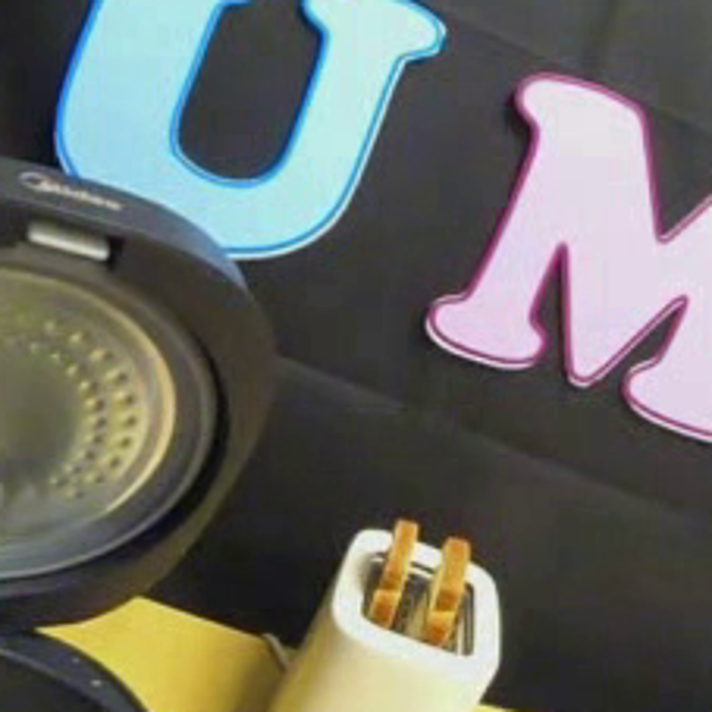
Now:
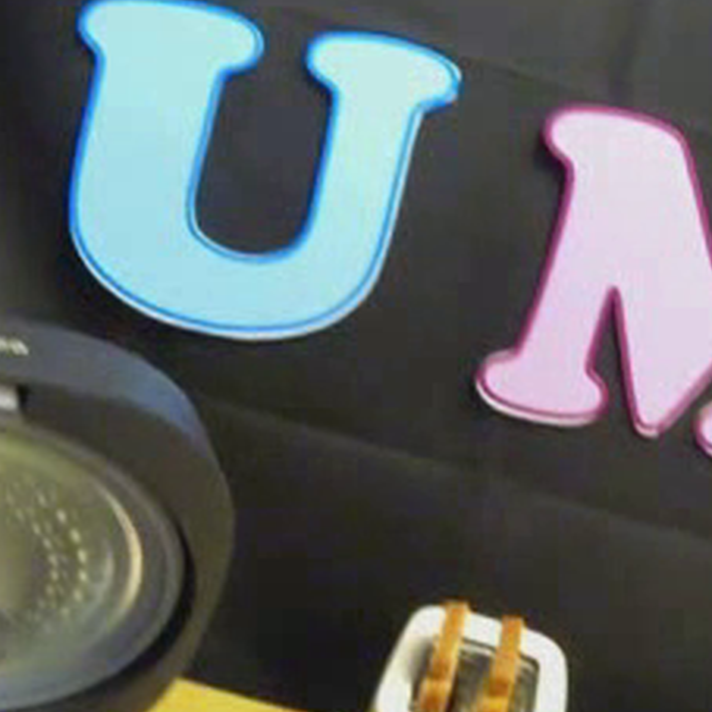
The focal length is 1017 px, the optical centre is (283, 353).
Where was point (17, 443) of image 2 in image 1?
[95, 299]
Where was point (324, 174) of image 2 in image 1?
[306, 109]
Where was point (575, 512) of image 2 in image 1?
[502, 453]
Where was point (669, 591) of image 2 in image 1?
[585, 536]
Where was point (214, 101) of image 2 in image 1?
[210, 30]
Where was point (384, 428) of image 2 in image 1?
[331, 354]
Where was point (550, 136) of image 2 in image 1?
[521, 99]
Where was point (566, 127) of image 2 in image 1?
[536, 92]
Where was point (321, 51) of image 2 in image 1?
out of view
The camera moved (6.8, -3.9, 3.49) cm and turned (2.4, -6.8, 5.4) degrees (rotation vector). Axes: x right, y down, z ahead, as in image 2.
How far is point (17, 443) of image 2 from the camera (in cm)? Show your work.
Same point in image 1: (95, 299)
Lens distortion: too large to triangulate
Depth ≈ 35.8 cm
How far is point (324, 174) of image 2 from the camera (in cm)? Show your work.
Same point in image 1: (306, 109)
Lens distortion: too large to triangulate
Depth ≈ 85.3 cm
